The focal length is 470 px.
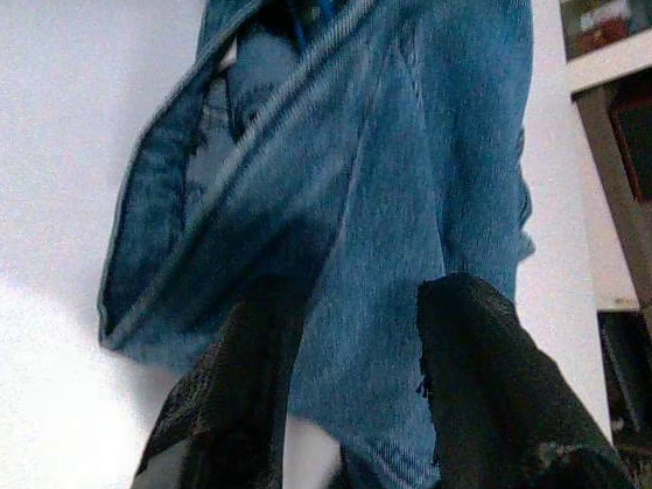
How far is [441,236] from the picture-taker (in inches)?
5.04

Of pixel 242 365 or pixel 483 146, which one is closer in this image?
pixel 242 365

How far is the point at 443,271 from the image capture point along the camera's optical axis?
0.124m

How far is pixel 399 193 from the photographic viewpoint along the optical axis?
0.126 metres

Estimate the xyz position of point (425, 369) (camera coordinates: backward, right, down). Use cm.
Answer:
(-10.0, 2.1, 2.6)

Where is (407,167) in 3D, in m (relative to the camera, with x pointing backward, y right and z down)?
(-0.126, 0.022, -0.021)

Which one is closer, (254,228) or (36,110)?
(254,228)

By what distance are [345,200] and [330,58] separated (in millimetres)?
35

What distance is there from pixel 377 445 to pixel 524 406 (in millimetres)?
90

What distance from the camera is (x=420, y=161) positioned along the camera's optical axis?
0.418 feet

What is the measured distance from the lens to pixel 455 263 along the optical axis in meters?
0.128

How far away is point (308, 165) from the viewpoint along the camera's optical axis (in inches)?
4.52

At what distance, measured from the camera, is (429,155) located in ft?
0.426

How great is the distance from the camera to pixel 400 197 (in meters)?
0.126

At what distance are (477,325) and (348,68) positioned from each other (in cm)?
6.6

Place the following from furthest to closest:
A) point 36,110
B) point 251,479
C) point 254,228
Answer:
1. point 36,110
2. point 254,228
3. point 251,479

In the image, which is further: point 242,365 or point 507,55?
point 507,55

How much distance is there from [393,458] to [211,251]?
0.088 m

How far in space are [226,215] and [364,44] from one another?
0.050 metres

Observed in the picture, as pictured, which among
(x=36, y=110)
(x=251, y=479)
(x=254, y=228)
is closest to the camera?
(x=251, y=479)

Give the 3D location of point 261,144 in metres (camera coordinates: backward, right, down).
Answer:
(-0.103, -0.014, -0.022)

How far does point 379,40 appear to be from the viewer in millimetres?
111

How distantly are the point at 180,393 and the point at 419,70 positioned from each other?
10.2cm
